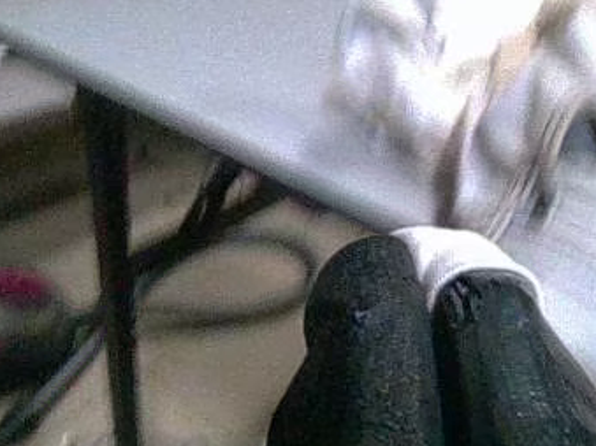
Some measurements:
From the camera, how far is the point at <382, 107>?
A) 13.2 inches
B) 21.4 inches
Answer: A
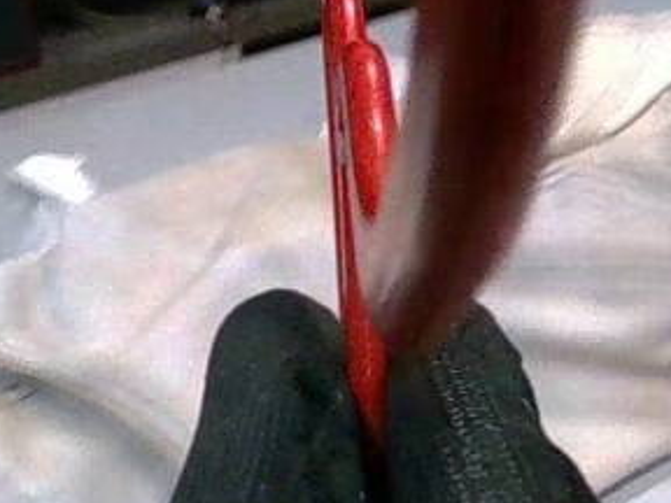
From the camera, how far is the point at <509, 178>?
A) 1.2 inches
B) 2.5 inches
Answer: B
